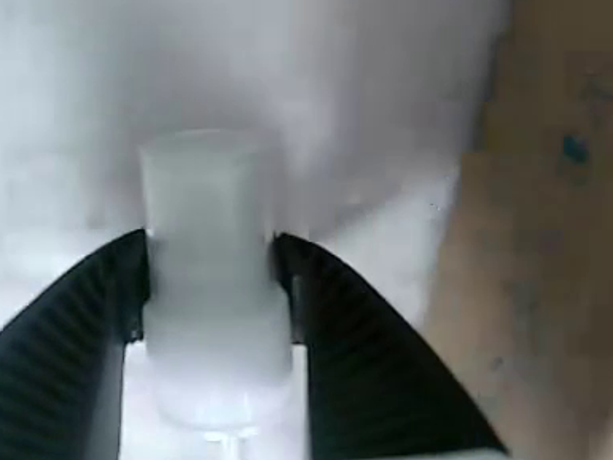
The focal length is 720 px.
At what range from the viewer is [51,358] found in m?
0.099

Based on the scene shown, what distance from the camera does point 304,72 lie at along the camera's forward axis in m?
0.128

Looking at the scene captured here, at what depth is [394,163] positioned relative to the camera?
142 millimetres

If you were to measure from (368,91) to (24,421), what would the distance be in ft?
0.265

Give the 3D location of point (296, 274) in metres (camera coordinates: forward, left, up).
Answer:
(0.123, 0.002, -0.007)

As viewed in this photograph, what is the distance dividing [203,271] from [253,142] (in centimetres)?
2.5

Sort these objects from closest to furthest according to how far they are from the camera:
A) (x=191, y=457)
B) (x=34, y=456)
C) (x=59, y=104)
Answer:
(x=34, y=456), (x=59, y=104), (x=191, y=457)

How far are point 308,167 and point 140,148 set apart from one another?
1.27 inches

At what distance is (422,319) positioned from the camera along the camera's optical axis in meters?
0.161

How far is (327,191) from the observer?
141mm

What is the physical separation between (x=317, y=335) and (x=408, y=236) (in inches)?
1.91

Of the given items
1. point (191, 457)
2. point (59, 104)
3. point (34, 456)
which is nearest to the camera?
point (34, 456)

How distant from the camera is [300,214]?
0.467 feet

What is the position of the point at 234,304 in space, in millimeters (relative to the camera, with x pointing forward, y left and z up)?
(122, 12, -13)

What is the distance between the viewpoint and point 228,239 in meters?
0.121

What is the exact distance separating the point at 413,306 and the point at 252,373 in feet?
0.161

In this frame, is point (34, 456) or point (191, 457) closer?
point (34, 456)

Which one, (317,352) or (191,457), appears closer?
(317,352)

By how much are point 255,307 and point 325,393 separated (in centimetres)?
2.9

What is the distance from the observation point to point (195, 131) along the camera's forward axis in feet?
0.417

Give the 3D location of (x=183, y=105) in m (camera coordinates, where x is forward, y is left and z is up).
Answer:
(0.125, 0.022, 0.022)

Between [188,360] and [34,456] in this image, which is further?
[188,360]

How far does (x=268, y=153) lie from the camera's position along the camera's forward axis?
13.3 centimetres
